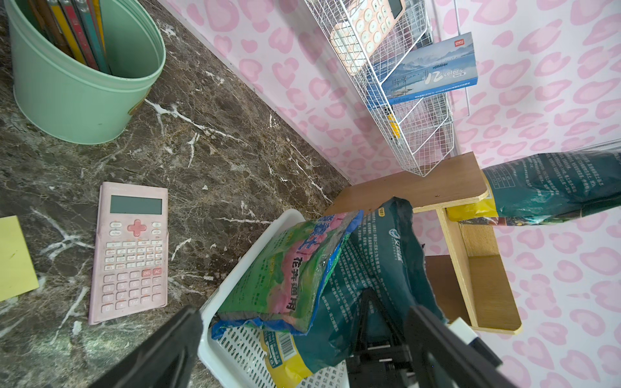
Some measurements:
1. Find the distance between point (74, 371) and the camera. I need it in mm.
240 millimeters
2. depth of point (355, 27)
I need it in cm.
34.0 centimeters
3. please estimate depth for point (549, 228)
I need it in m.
0.686 meters
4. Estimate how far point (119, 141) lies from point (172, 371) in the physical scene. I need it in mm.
352 millimeters
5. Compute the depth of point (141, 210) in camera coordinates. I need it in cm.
30.8 centimeters
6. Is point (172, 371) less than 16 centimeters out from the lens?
yes
